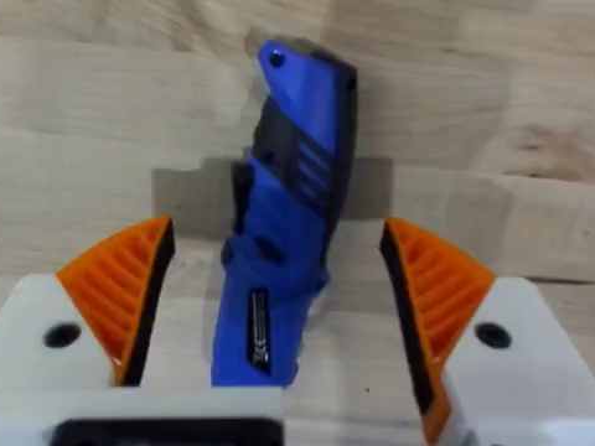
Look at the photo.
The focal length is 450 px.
- Seen from the camera, which is farther off, pixel <309, 206> or pixel <371, 148>?
1. pixel <371, 148> 2. pixel <309, 206>
- 1.
- Depth estimate for pixel <52, 252>, please.
1. 27 centimeters 2. 16 centimeters
- 1.
- Depth reading at pixel <393, 169>?
1. 53 centimeters 2. 26 centimeters
- 2.
- How far is pixel <424, 61> from where the picture was taken?
1. 35 centimeters 2. 24 centimeters
- 2.
- What's the 3D distance pixel <371, 148> to pixel <309, 206>?
1. 10 centimeters 2. 22 centimeters 3. 6 centimeters 4. 15 centimeters
- 3.
- Pixel <279, 358> is how far from the camera?
1. 24 centimeters 2. 41 centimeters
- 1.
